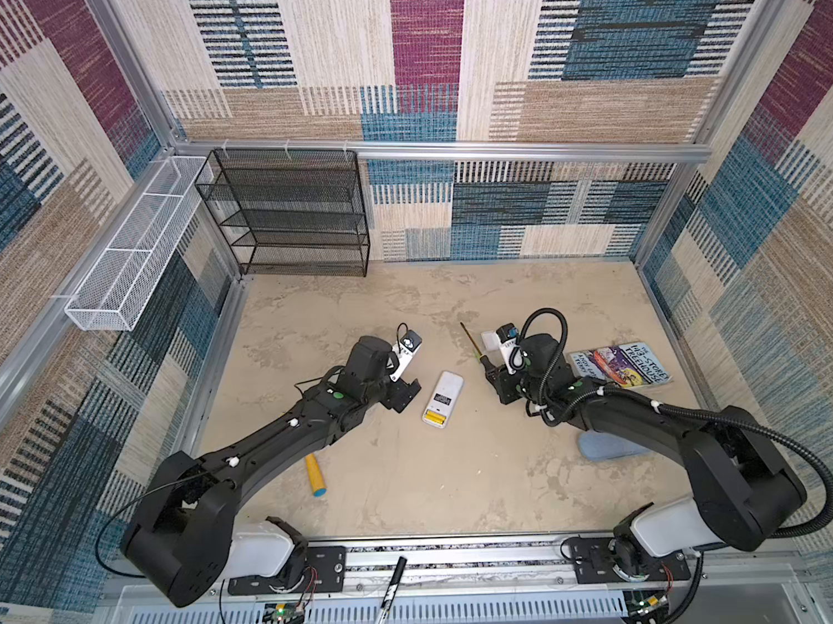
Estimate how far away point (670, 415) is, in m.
0.524
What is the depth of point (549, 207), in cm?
114.9
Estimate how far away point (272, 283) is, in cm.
120.5
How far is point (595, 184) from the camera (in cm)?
108.7
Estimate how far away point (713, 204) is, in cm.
96.1
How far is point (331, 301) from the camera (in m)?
1.151
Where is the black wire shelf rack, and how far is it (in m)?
(279, 212), 1.130 m
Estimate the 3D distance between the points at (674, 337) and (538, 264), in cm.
40.5
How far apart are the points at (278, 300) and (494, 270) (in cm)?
62.2
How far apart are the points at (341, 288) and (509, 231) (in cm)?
50.5
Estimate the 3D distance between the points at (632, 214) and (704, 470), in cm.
87.5
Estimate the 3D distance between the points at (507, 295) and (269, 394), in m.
0.670
